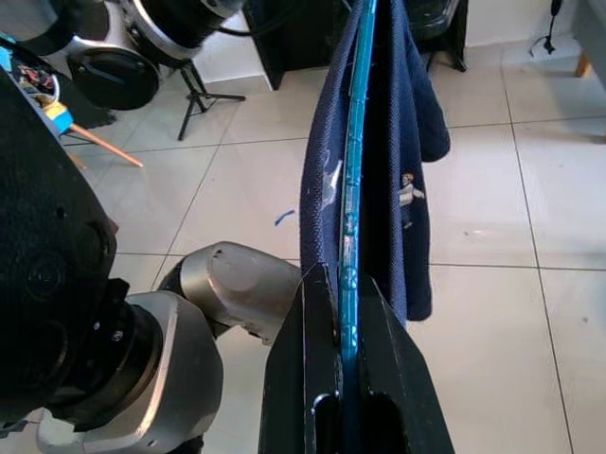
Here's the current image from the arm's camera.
What is the distance between the camera and point column 380, row 334?
=> 7.3 cm
how far away is point column 206, row 256 from the camera in this shot
=> 37.8 cm
Work out how far point column 150, row 15 is from point column 21, row 40.
=> 8.3 cm
Could you tell me how far apart point column 206, row 256 and point column 494, row 261 really are?
=> 81.7 cm
Say the depth of point column 164, row 390.
=> 24.6 cm
